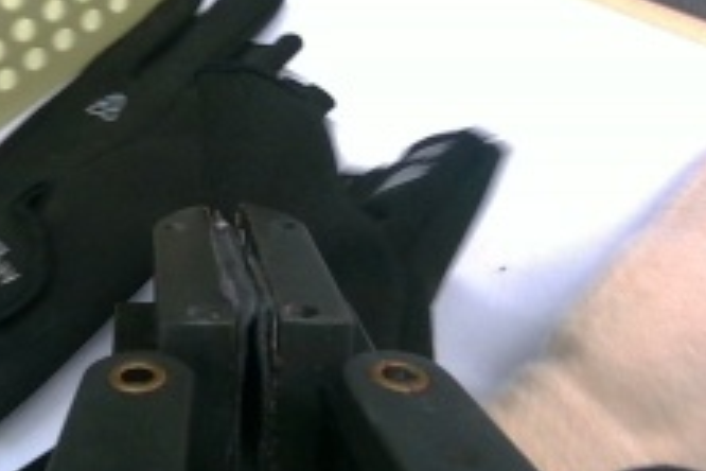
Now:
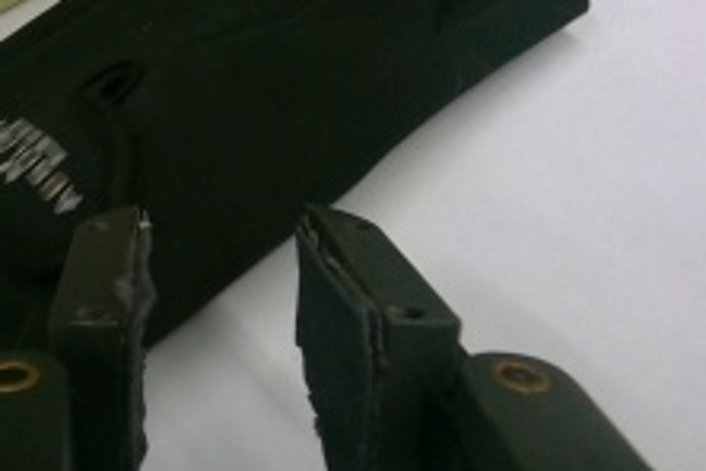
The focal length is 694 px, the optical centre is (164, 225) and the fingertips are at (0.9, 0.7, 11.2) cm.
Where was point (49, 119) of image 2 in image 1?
out of view
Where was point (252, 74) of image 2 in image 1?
[120, 180]
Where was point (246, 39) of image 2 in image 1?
[115, 158]
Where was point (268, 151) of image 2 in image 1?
[133, 228]
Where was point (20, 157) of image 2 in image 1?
out of view
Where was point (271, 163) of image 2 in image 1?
[136, 236]
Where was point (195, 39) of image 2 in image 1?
[83, 162]
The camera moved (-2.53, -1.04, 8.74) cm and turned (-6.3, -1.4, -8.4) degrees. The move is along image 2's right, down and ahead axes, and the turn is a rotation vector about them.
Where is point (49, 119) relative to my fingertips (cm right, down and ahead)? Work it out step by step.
Same point in image 1: out of view, so can't triangulate
Depth ≈ 16.5 cm
Right of the camera = (x - centre x) × depth / focal length = (49 - 164) × 16.5 / 694 = -2.7 cm
Down from the camera = (y - centre y) × depth / focal length = (119 - 225) × 16.5 / 694 = -2.5 cm
Offset = (right, down, depth) - fingertips = (-2.7, -2.5, 16.5) - (0.9, 0.7, 11.2) = (-3.6, -3.2, 5.3) cm
Would closing now pinch that exact spot? no
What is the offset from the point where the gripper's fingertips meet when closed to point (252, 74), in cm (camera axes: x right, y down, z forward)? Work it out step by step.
Same point in image 1: (120, 180)
Lens distortion: small
Without the rotation = (120, 180) rotated by (6.3, 1.4, 8.4) degrees = (149, 98)
Parallax in x = 149 - 252 = -103 px
Pixels from centre = 149 - 164 = -15 px
Depth = (focal length × move right - pixels from centre × move ahead) / parallax = (694 × (-2.53) - (-15) × 8.74) / (-103) = (-1755.82 - (-131.1)) / (-103) = -1624.72 / (-103) = 15.8 cm
Right of the camera = (x - centre x) × depth / focal length = (252 - 164) × 15.8 / 694 = 2.0 cm
Down from the camera = (y - centre y) × depth / focal length = (74 - 225) × 15.8 / 694 = -3.4 cm
Offset = (right, down, depth) - fingertips = (2.0, -3.4, 15.8) - (0.9, 0.7, 11.2) = (1.1, -4.1, 4.6) cm
Would closing now pinch that exact spot? no
